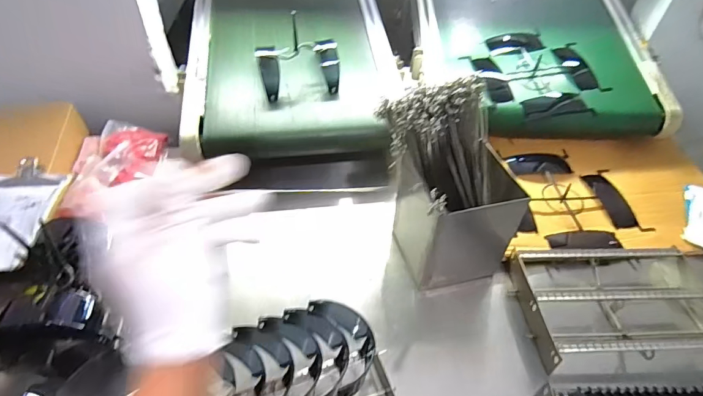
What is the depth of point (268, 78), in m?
0.87
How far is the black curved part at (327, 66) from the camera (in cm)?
89.4
